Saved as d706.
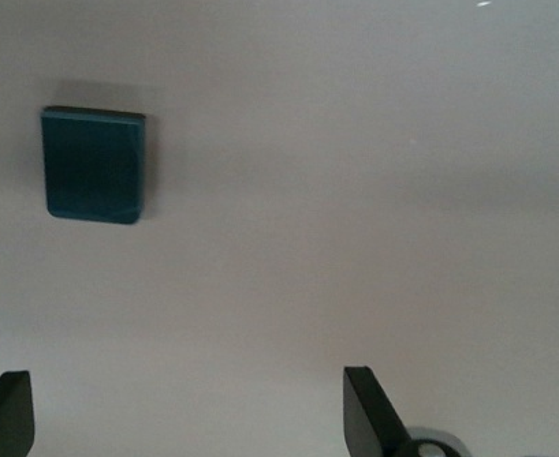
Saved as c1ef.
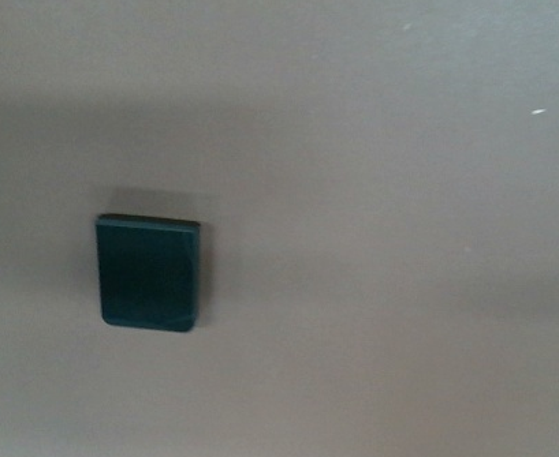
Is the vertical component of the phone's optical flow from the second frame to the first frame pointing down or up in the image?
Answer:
Up.
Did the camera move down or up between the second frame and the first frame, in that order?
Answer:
Down.
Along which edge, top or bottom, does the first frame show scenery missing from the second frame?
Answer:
Bottom.
